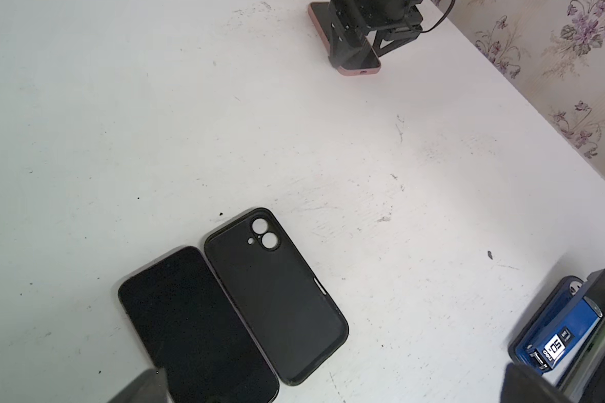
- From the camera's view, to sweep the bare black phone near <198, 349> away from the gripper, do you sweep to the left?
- yes
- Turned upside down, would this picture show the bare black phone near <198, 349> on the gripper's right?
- yes
